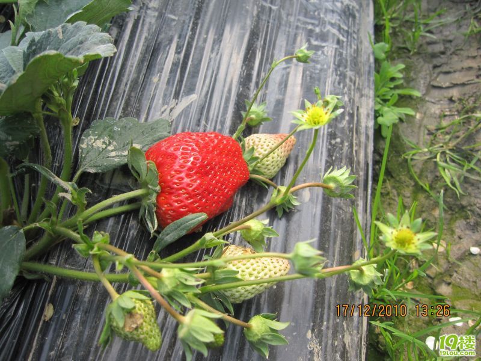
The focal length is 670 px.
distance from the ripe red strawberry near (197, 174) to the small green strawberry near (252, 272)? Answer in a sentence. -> The real-world distance between the ripe red strawberry near (197, 174) and the small green strawberry near (252, 272) is approximately 2.1 inches.
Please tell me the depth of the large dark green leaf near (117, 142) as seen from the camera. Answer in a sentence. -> The estimated depth of the large dark green leaf near (117, 142) from the camera is 13.1 inches.
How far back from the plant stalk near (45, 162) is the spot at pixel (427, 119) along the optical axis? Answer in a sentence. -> The additional distance from the camera to the spot at pixel (427, 119), beyond the plant stalk near (45, 162), is 5.7 inches.
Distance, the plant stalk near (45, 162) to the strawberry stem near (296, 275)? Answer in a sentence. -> Taking depth into account, the plant stalk near (45, 162) and the strawberry stem near (296, 275) are 5.6 inches apart.
